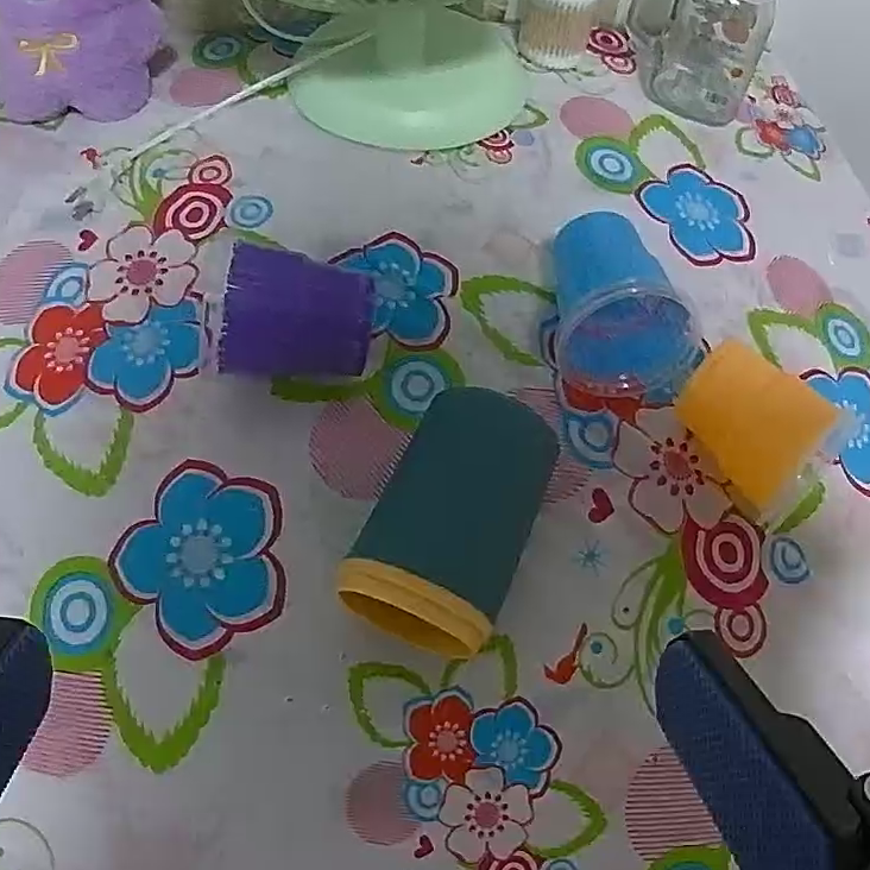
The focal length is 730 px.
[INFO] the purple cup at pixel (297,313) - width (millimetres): 71
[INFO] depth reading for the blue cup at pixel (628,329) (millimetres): 362
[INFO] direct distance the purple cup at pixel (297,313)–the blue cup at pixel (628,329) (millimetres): 172
